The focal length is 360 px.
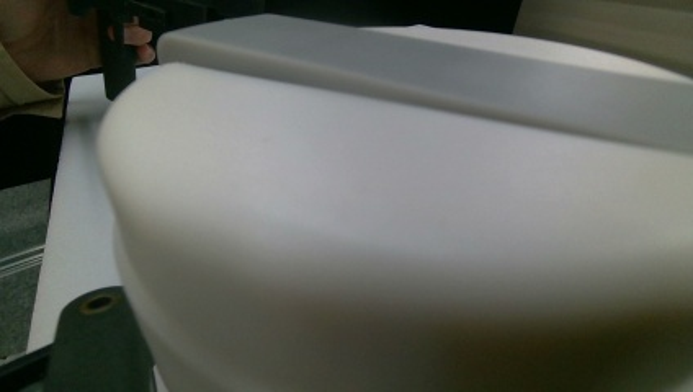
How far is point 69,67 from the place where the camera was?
0.277 metres

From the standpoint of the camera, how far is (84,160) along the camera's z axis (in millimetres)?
265

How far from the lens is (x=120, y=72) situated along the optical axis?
286 mm

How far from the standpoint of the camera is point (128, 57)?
0.919ft

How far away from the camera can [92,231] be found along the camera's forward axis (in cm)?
20.4

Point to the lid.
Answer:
(409, 227)

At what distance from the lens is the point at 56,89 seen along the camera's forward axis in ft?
0.915

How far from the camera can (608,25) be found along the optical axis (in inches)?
46.56

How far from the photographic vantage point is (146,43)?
0.278 metres

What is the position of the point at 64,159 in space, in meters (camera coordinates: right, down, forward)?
(-0.212, -0.027, 0.266)

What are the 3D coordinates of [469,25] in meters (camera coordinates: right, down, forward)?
(0.404, -0.555, 1.150)
